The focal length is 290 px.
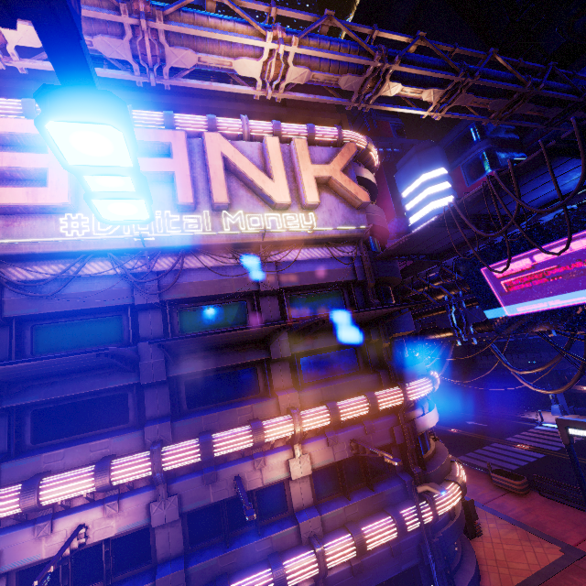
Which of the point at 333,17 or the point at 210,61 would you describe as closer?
the point at 210,61

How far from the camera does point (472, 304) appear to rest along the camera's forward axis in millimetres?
16703

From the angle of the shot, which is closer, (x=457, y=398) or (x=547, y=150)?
(x=547, y=150)

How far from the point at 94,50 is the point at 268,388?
14827 mm

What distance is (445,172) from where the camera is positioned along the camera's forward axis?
4744cm

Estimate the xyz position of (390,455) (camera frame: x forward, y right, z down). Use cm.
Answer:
(1008, 335, 559)

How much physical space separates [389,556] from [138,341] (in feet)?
44.0

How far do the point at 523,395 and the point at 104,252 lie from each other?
46.2 m

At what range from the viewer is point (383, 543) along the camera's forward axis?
38.6ft

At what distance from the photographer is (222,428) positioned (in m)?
11.3

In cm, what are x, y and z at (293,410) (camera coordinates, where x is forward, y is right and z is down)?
(1152, 2, 462)

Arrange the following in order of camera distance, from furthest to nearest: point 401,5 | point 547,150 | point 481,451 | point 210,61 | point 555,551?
point 401,5, point 481,451, point 555,551, point 210,61, point 547,150

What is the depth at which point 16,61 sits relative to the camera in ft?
34.7

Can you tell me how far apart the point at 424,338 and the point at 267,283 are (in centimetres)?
1333

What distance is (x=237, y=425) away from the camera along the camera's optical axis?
1149 centimetres

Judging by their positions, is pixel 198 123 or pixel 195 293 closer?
pixel 195 293

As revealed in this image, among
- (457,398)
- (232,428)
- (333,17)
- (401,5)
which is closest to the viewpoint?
(232,428)

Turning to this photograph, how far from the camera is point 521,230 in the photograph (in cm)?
810

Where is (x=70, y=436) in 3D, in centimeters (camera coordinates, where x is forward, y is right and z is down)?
(1032, -782, 505)

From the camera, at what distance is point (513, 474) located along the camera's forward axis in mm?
20516

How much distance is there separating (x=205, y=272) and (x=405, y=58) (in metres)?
13.7

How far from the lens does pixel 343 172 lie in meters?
14.9

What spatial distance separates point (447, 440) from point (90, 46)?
40031mm
